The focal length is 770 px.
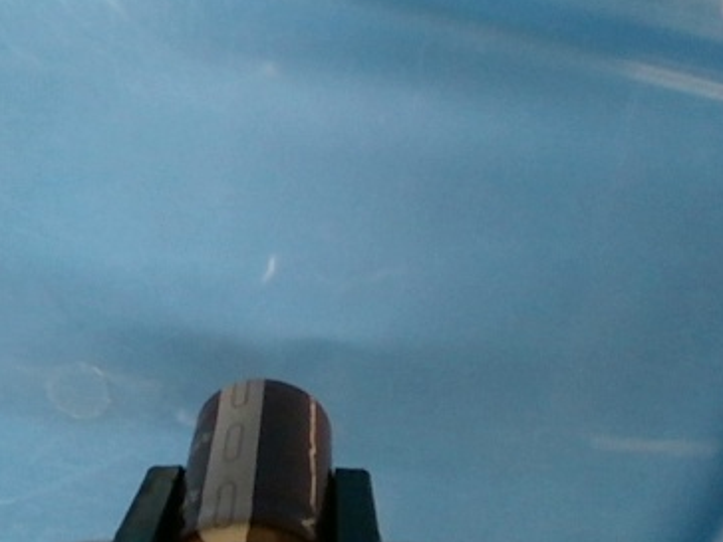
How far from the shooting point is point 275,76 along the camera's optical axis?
16.1 cm

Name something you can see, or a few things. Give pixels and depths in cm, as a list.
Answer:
- capacitor (253, 505): 13.1 cm

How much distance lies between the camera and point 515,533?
0.211 m

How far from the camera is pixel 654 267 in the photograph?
0.180 m

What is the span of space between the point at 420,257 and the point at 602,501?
0.280 feet

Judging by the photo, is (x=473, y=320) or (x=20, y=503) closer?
(x=473, y=320)

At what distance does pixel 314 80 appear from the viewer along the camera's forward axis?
16.2 centimetres

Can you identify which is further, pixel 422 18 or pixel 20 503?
pixel 20 503

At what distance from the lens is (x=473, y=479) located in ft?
0.668

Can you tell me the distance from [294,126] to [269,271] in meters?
0.035

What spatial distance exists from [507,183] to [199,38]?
0.240ft

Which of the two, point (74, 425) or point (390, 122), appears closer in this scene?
point (390, 122)

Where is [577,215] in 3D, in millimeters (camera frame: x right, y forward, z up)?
(48, 175, 12)

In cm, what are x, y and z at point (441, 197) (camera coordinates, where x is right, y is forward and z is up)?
(1.8, 17.3, 1.6)

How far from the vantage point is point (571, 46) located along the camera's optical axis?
0.160 metres

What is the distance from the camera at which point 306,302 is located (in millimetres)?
183

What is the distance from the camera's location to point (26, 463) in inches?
7.89

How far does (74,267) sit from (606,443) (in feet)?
0.454
